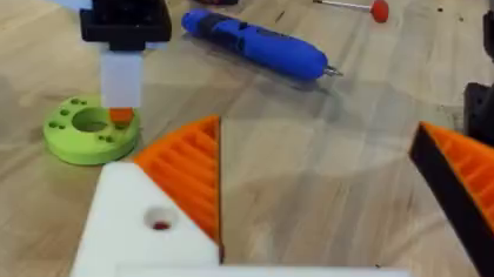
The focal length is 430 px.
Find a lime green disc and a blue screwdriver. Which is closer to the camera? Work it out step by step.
Lime green disc: pixel (86, 141), depth ≈ 38.4 cm
Blue screwdriver: pixel (278, 51), depth ≈ 52.0 cm
Comparison: 38.4 < 52.0
Closer: lime green disc
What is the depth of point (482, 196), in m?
0.163
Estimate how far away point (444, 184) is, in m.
0.173
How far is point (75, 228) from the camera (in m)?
0.334
